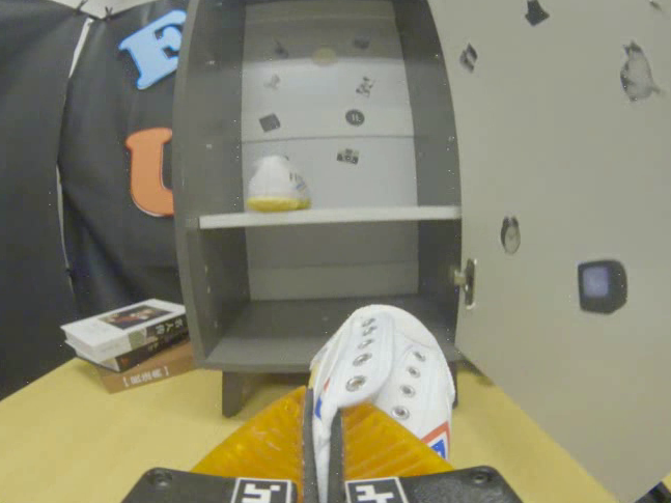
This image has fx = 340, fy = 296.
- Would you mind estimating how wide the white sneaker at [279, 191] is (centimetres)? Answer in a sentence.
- Side to side, the width of the white sneaker at [279, 191] is about 6.6cm.
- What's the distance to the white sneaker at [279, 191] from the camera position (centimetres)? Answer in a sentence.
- The distance between the camera and the white sneaker at [279, 191] comes out to 37.3cm.
